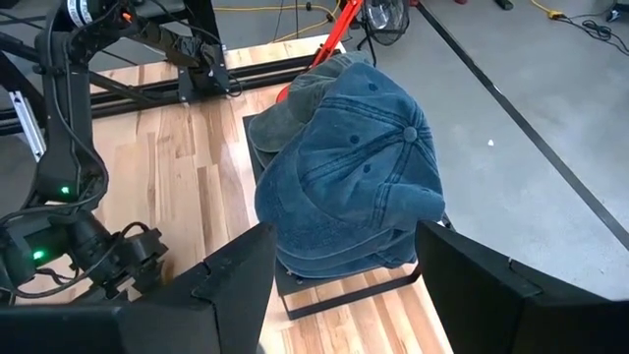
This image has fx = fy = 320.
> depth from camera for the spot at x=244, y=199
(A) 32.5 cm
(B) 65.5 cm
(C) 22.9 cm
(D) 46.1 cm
(B)
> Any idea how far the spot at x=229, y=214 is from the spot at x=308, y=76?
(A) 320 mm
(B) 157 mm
(A)
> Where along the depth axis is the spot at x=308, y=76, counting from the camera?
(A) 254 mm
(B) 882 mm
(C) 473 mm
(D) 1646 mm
(C)
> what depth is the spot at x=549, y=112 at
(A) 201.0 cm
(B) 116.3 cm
(A)
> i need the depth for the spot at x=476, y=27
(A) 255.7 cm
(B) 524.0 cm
(A)
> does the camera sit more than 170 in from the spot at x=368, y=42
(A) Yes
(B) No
(B)
